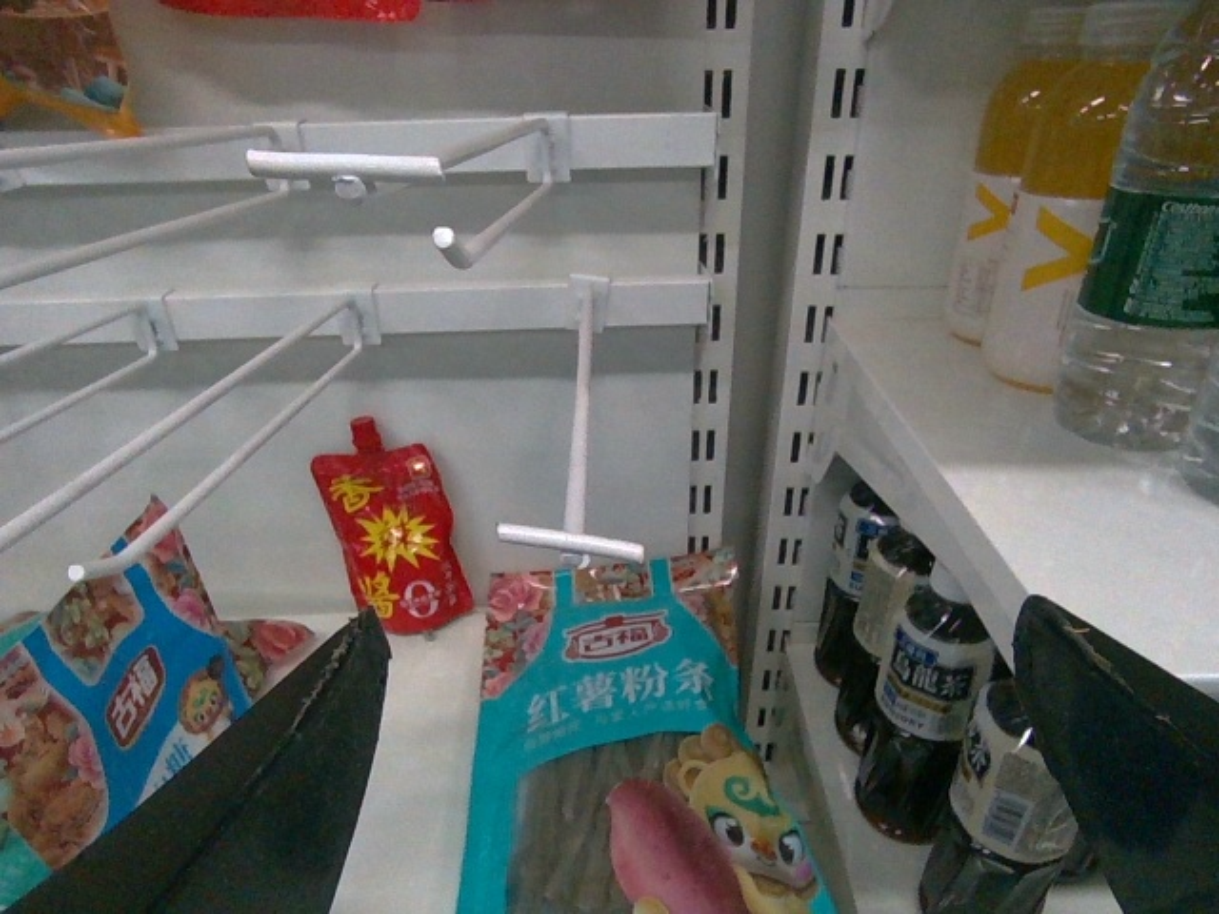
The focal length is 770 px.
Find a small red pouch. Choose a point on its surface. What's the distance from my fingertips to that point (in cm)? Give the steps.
Where the fingertips would meet: pixel (691, 649), depth ≈ 10.0 cm
Small red pouch: pixel (389, 541), depth ≈ 57.9 cm
Ahead = object depth - fingertip depth = 57.9 - 10.0 = 47.9 cm
Right of the fingertips ≈ -18.6 cm
Down from the fingertips ≈ 2.7 cm
Total distance = sqrt(ahead^2 + right^2 + down^2) = sqrt(47.9^2 + (-18.6)^2 + 2.7^2) = 51.5 cm
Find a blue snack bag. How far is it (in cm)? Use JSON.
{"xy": [629, 781], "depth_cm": 42.8}
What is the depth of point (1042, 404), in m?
0.409
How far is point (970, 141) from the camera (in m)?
0.477
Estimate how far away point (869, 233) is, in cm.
50.8
